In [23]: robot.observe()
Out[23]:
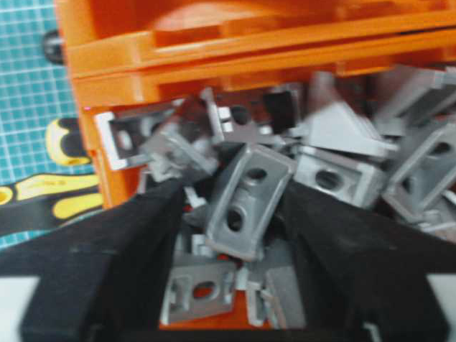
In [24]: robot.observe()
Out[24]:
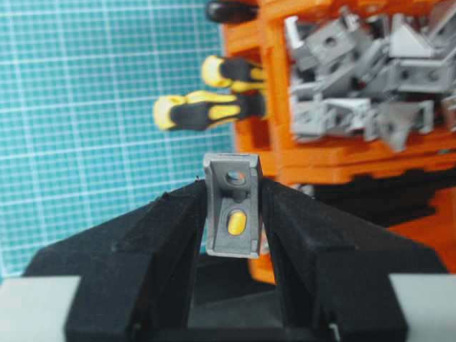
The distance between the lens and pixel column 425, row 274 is 7.8 cm.
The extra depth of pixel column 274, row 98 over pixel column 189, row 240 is 19.8 cm.
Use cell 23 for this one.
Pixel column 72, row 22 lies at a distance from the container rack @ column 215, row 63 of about 5.7 cm.
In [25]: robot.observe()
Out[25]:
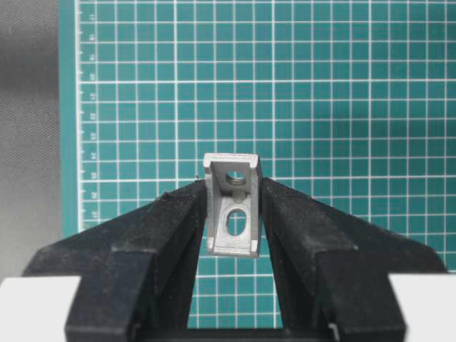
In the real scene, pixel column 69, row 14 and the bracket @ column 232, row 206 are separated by 13.6 cm, point to point.
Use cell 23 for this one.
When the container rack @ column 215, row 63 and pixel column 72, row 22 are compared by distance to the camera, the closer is the container rack @ column 215, row 63.
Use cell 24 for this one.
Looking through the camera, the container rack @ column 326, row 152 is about 28.6 cm away.
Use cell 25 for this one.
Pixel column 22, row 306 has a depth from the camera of 7.7 cm.
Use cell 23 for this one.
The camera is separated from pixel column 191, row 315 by 16.7 cm.
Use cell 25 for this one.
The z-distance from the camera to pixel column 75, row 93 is 23.1 cm.
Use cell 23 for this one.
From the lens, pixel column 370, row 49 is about 14.3 cm away.
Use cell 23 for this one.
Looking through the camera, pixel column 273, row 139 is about 16.9 cm away.
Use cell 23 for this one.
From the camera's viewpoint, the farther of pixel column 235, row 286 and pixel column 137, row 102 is pixel column 235, row 286.
